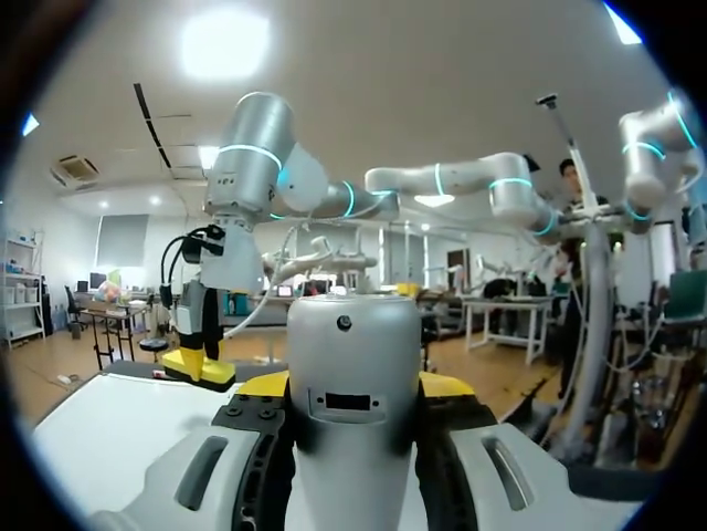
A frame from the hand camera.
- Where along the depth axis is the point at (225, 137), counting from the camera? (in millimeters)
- 236 mm.
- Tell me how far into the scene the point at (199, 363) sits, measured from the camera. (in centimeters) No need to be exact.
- 22 cm.
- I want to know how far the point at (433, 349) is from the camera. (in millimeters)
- 3289 mm.
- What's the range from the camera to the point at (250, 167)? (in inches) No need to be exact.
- 9 in.
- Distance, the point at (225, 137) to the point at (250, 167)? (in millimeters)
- 72 mm.
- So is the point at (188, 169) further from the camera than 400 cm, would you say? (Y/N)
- N.
